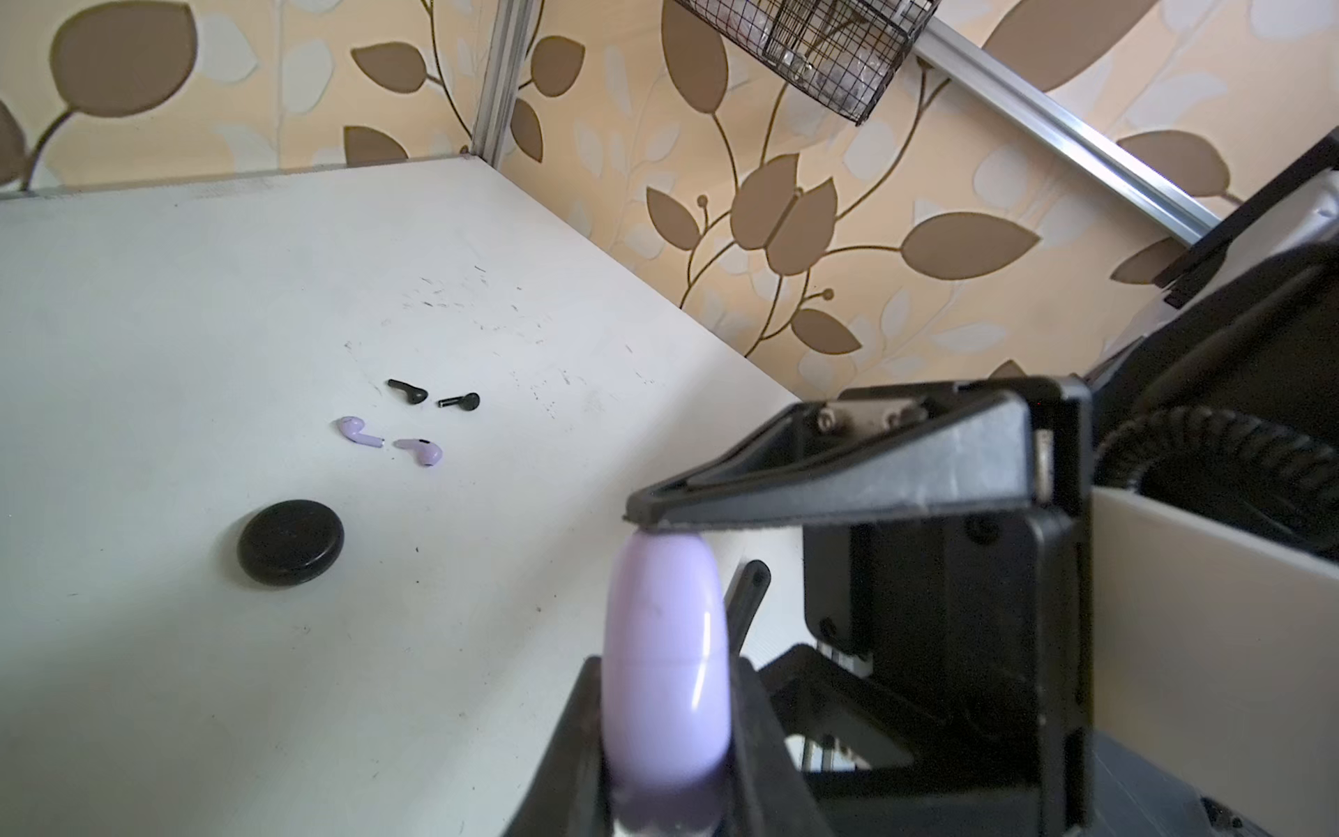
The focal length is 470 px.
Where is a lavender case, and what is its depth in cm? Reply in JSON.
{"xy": [667, 616], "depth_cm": 7.2}
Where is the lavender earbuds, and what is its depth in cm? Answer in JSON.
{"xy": [358, 431], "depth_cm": 34.5}
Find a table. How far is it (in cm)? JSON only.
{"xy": [182, 326], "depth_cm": 34.1}
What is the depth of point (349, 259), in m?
0.463
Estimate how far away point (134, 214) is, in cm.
38.5
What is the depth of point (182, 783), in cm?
20.5
